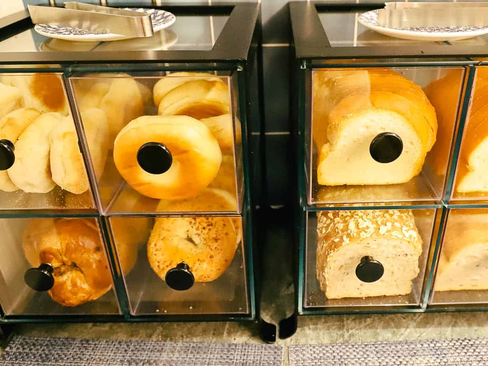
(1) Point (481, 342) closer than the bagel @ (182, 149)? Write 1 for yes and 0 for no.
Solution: 0
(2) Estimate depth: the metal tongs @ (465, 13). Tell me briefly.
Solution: About 65.6 cm.
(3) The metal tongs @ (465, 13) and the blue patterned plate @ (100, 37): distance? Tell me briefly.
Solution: That's roughly 40.0 cm.
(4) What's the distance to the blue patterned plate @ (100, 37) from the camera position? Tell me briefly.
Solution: The blue patterned plate @ (100, 37) sits about 67.2 cm away.
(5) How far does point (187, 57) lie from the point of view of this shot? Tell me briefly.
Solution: 59.9 cm or so.
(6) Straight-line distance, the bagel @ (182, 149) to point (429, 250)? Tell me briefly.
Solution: About 32.4 cm.
